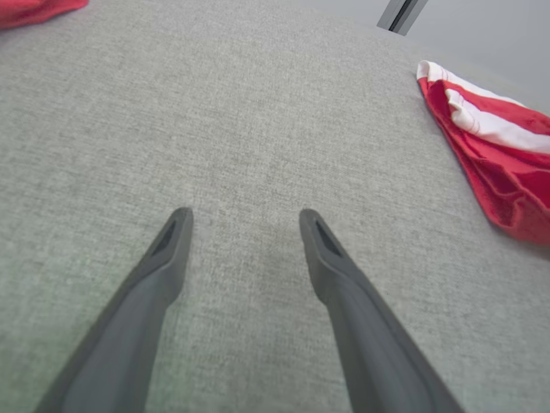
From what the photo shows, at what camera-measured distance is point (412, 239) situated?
13.5cm

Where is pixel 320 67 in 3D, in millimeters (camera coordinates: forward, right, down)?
(197, 32, -96)

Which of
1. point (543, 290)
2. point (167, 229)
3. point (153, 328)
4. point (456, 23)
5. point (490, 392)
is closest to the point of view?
point (153, 328)

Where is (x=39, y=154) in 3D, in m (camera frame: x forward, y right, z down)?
(0.105, -0.093, -0.021)

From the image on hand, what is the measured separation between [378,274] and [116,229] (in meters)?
0.10

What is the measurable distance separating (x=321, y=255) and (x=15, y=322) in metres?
0.09

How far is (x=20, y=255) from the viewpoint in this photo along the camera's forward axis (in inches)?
3.40

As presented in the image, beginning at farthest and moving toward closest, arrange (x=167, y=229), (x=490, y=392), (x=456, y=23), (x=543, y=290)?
(x=456, y=23) → (x=543, y=290) → (x=490, y=392) → (x=167, y=229)

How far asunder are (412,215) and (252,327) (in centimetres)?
9.4

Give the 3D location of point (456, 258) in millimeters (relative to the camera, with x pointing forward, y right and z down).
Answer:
(136, 84, 24)

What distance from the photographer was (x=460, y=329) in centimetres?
11.9

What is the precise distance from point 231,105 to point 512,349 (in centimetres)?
16.7

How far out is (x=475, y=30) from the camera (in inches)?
23.21

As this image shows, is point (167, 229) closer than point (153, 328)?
No

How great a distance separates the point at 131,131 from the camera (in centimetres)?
12.3

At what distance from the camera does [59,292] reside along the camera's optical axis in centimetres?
8.5

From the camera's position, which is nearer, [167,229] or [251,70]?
[167,229]

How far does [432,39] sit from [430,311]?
687 millimetres

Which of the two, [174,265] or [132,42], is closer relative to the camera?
[174,265]

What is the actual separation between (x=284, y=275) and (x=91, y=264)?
6.7cm

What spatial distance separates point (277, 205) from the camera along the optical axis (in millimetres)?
124

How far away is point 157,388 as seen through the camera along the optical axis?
0.08 m

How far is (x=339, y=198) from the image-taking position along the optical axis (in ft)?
0.44
